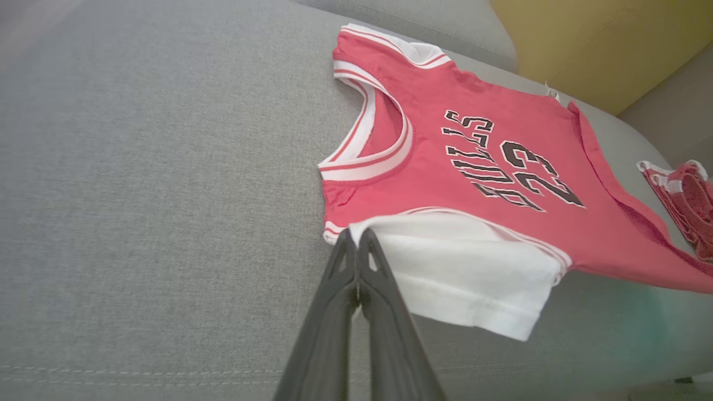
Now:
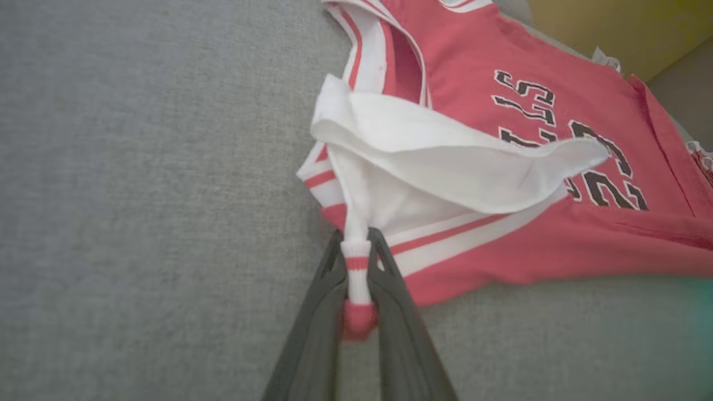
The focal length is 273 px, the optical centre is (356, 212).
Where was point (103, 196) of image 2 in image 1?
[218, 193]
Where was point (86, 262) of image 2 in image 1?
[212, 222]
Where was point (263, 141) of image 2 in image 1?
[294, 166]
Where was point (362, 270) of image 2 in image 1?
[339, 225]
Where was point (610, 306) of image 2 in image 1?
hidden
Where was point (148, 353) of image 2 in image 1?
[239, 265]
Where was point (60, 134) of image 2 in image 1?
[195, 162]
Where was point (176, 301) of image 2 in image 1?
[252, 243]
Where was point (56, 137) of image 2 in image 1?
[193, 164]
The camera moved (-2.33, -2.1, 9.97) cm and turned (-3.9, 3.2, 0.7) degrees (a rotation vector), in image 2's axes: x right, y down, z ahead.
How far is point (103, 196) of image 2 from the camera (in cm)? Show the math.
Match in image 1: (218, 193)
Lens distortion: too large to triangulate
Estimated depth ≈ 9.5 cm
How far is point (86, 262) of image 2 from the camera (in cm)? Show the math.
Match in image 1: (212, 222)
Lens distortion: too large to triangulate
Estimated depth ≈ 8.7 cm
